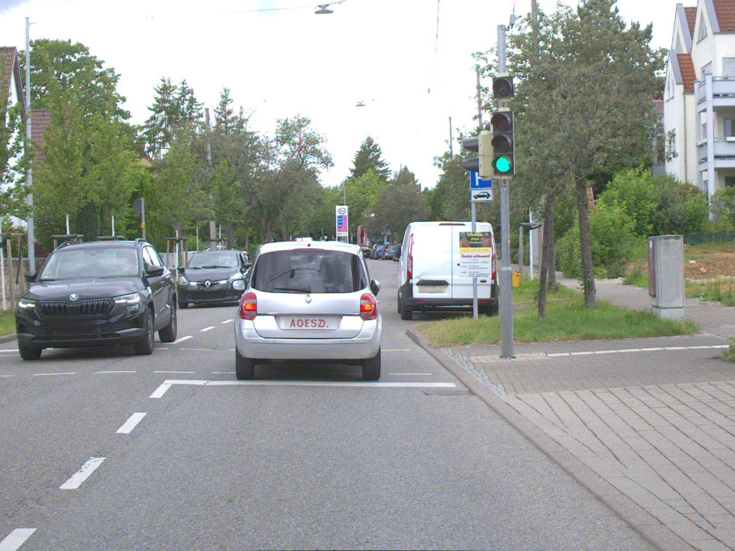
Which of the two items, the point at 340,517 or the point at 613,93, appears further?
the point at 613,93

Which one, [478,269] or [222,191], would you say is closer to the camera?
[478,269]

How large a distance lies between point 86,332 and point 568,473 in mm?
11597

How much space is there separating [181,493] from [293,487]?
73 cm

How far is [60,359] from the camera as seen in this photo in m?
22.2

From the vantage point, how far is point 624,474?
1071 centimetres

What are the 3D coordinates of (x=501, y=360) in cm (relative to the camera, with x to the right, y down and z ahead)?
(177, 112, 2074)

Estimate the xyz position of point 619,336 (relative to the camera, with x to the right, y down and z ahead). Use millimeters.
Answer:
(3658, 874, 22842)

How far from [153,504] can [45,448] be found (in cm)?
278

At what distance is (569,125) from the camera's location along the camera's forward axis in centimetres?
2597

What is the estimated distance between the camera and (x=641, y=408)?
14434 millimetres

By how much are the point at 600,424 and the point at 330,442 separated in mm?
2439

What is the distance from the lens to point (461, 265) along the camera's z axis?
30927mm

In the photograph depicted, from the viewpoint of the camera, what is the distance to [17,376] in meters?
19.5

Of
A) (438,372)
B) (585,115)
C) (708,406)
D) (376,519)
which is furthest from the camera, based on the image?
(585,115)

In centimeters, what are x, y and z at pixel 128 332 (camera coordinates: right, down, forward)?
(-324, 76, 2131)

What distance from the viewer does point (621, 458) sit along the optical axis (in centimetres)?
1144

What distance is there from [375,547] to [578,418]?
233 inches

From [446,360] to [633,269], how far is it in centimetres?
3269

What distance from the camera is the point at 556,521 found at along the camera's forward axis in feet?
29.9

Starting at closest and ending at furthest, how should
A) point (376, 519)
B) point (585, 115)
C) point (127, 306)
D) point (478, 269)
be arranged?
point (376, 519)
point (127, 306)
point (585, 115)
point (478, 269)

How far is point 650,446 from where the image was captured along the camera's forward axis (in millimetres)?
11992

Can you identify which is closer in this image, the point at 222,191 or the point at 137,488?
the point at 137,488
